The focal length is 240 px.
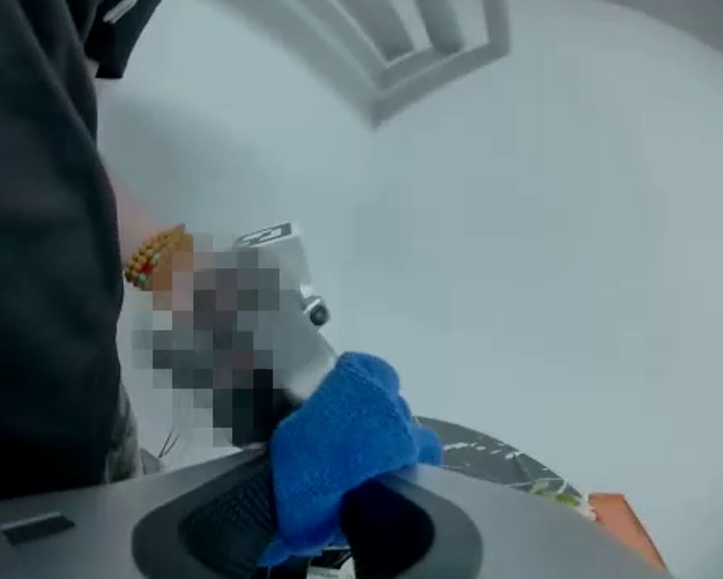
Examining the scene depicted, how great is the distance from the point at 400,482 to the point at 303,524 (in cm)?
4.0

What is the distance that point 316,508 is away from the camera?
65mm

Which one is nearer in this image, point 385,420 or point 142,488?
point 142,488

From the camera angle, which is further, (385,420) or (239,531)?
(385,420)

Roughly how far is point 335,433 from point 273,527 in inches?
1.90

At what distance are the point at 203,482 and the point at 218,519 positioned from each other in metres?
0.013

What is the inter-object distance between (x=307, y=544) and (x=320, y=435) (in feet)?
0.149

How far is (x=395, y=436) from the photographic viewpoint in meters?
0.082

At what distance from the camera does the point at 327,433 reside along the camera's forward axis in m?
0.079

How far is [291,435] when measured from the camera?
0.078 meters

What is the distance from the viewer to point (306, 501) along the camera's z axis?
0.065m

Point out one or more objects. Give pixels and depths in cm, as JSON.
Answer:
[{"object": "blue cloth", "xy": [342, 436], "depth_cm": 7.8}]

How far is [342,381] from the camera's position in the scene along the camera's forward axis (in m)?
0.091

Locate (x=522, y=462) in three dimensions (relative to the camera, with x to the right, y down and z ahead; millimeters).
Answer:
(405, 384, 466)

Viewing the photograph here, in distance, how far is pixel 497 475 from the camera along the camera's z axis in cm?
40.6

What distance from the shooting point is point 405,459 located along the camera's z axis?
79 millimetres

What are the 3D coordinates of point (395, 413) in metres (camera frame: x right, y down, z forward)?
(0.014, 0.046, 0.087)
